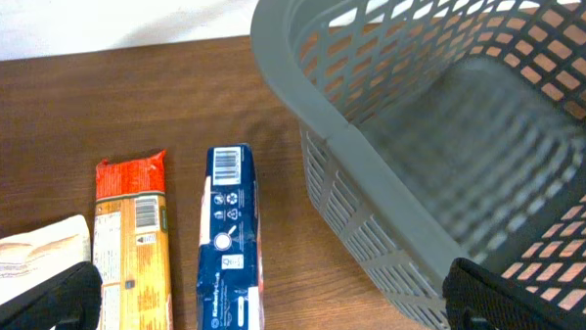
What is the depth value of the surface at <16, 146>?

44.6 cm

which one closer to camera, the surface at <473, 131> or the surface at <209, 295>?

The surface at <209, 295>

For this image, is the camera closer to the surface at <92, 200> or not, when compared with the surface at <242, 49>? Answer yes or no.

Yes

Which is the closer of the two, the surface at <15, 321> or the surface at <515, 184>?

The surface at <15, 321>

